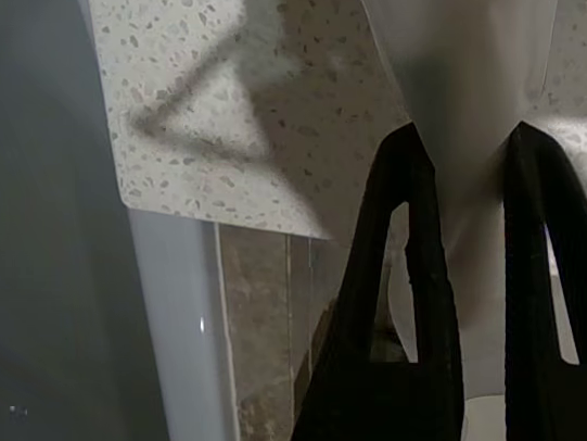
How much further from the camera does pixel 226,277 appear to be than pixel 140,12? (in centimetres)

42.1 centimetres

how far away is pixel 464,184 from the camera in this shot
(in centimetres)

11.9 centimetres

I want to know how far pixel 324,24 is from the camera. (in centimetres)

22.1 centimetres

